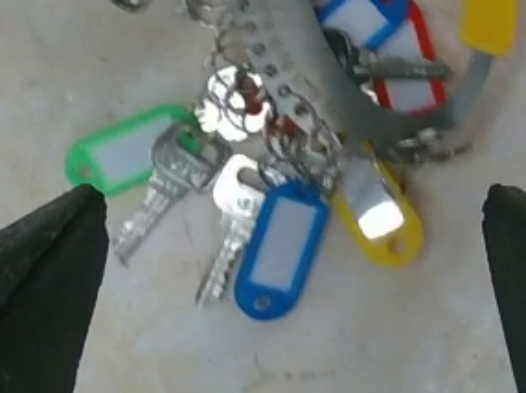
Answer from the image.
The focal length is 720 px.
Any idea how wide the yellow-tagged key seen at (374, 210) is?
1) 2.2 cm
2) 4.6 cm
1
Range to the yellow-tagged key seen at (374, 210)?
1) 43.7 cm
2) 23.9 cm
2
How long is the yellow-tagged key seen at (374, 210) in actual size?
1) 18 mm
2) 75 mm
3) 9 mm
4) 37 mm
4
